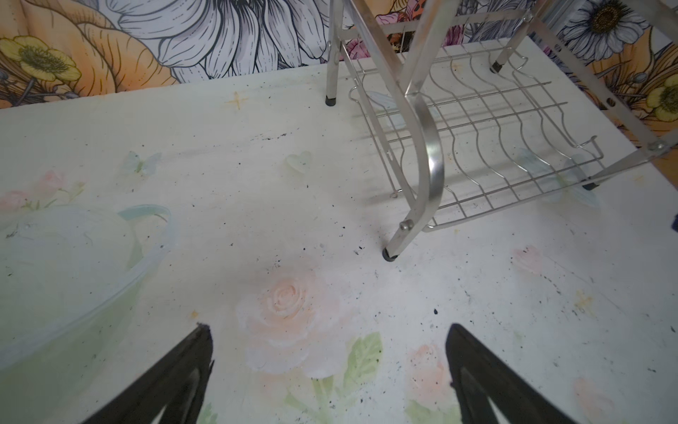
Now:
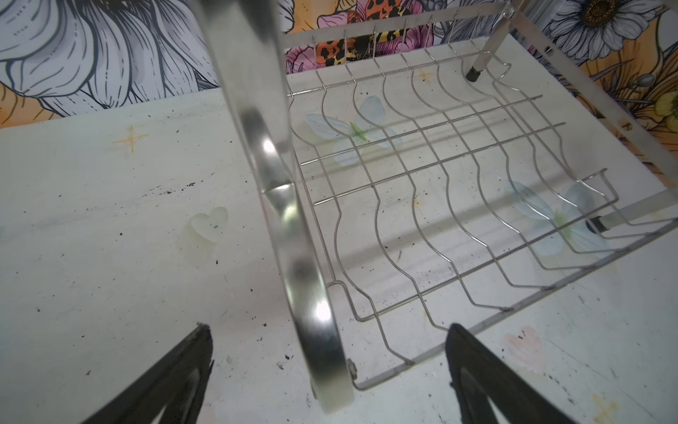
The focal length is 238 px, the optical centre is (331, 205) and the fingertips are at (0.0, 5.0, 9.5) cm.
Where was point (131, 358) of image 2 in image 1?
[257, 239]
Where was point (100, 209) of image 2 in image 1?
[222, 146]
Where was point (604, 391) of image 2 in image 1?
[584, 289]
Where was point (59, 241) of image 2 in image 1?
[198, 165]
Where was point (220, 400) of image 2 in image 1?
[318, 268]
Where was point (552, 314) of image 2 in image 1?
[549, 239]
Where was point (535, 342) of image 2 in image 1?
[535, 255]
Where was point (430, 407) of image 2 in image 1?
[459, 286]
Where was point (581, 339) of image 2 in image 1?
[569, 256]
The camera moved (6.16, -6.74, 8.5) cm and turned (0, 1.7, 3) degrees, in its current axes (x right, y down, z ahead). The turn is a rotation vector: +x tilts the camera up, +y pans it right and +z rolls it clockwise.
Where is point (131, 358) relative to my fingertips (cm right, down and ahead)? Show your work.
In image 1: (257, 239)
Lens distortion: small
Without the rotation = (257, 239) rotated by (0, -1.7, -3) degrees = (251, 243)
Shift in x = 251 - 131 = 120 px
Pixels from centre = 251 - 331 = -80 px
Depth = (focal length * move right - pixels from centre * move ahead) / shift = (238 * 6.16 - (-80) * 8.5) / 120 = (1466.08 - (-680)) / 120 = 2146.08 / 120 = 17.9 cm
Right of the camera: about -15.1 cm
Down from the camera: about 10.8 cm
From the fingertips = (right, down, depth) - fingertips = (-15.1, 10.8, 17.9) - (0.0, 5.0, 9.5) = (-15.1, 5.8, 8.4) cm
Is that point where the fingertips would close? no
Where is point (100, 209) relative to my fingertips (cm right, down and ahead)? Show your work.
In image 1: (222, 146)
Lens distortion: small
Without the rotation = (222, 146) rotated by (0, -1.7, -3) degrees = (210, 151)
Shift in x = 210 - 100 = 110 px
Pixels from centre = 210 - 331 = -121 px
Depth = (focal length * move right - pixels from centre * move ahead) / shift = (238 * 6.16 - (-121) * 8.5) / 110 = (1466.08 - (-1028.5)) / 110 = 2494.58 / 110 = 22.7 cm
Right of the camera = (x - centre x) * depth / focal length = (100 - 331) * 22.7 / 238 = -22.0 cm
Down from the camera = (y - centre y) * depth / focal length = (209 - 205) * 22.7 / 238 = 0.4 cm
From the fingertips = (right, down, depth) - fingertips = (-22.0, 0.4, 22.7) - (0.0, 5.0, 9.5) = (-22.0, -4.6, 13.2) cm
Is that point where the fingertips would close? no
